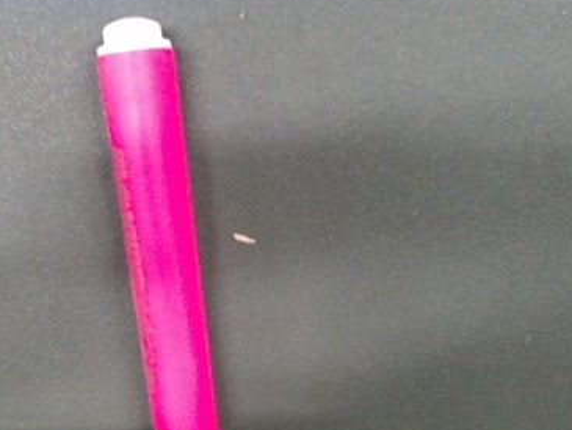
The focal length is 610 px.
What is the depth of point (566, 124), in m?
0.141
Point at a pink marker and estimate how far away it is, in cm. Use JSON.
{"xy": [138, 72], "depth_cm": 12.2}
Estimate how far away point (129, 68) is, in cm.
12.1
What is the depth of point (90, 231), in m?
0.144
